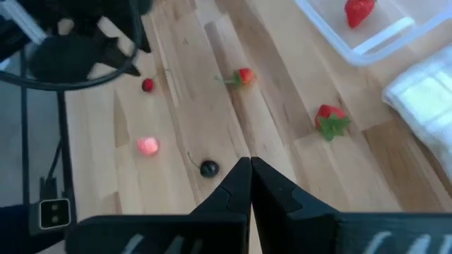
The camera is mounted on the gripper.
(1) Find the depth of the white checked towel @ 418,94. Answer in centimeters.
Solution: about 21.9 centimeters
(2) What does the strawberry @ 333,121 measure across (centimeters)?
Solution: about 3.3 centimeters
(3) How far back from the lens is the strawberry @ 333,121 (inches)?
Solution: about 9.8 inches
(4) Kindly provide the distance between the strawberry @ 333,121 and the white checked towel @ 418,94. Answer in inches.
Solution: about 3.1 inches
